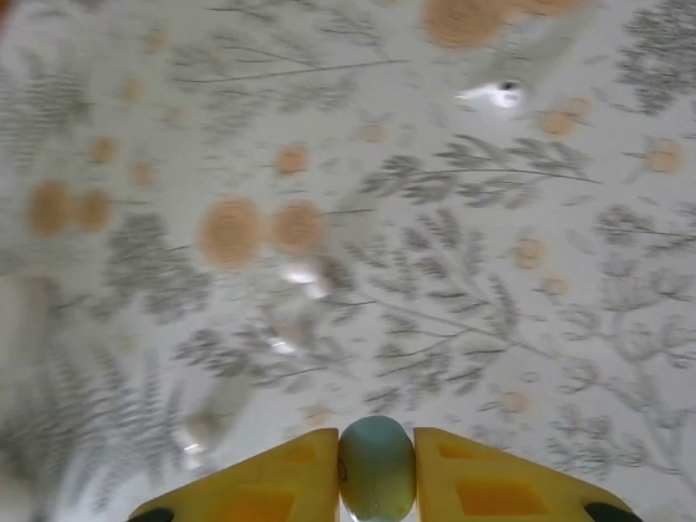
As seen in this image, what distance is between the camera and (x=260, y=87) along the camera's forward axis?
28.4 cm

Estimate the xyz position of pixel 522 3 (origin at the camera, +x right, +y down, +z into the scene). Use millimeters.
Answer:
(85, -126, 234)

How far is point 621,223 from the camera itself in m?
0.206

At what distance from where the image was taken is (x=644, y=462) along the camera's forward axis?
191 mm

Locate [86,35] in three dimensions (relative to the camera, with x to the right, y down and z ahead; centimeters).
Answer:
(-18.0, -15.5, 34.2)

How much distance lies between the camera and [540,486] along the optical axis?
66 mm

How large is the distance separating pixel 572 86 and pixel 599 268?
0.085 meters

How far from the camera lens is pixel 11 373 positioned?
1.077 feet

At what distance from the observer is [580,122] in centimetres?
21.7

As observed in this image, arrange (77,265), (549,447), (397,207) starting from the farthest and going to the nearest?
(77,265), (397,207), (549,447)

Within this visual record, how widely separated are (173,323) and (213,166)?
9.4 cm

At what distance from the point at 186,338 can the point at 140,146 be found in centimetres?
12.6

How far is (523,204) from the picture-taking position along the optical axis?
0.728 ft

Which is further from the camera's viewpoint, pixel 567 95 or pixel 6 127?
pixel 6 127

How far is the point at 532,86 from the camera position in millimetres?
227

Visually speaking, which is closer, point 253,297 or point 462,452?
point 462,452

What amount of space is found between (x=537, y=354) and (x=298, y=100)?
0.183 m

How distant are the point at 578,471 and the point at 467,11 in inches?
8.79

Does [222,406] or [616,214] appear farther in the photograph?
[222,406]

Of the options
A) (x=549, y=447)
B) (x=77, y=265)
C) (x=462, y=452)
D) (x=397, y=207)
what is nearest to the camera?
(x=462, y=452)

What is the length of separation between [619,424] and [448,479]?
16.5 cm

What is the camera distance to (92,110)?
1.086 feet

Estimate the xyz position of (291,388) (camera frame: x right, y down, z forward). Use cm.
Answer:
(-2.9, 6.6, 25.3)
